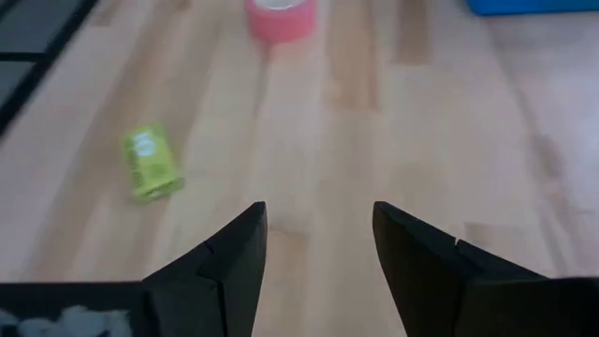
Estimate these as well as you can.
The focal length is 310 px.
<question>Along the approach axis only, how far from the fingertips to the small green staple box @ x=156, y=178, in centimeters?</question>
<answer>It's 7.3 cm.</answer>
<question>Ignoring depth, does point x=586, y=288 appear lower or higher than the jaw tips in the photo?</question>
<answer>Point x=586, y=288 is lower in the photo.</answer>
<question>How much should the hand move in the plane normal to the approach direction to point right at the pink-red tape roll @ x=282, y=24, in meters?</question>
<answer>Shift 0.024 m to the left and 0.078 m up.</answer>
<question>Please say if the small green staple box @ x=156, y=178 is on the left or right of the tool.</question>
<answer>Left!</answer>
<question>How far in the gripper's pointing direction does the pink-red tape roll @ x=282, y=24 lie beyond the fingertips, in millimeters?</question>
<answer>Roughly 178 mm.</answer>
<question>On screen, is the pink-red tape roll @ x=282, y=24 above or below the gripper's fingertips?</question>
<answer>In the 2D image, the pink-red tape roll @ x=282, y=24 is above the gripper's fingertips.</answer>
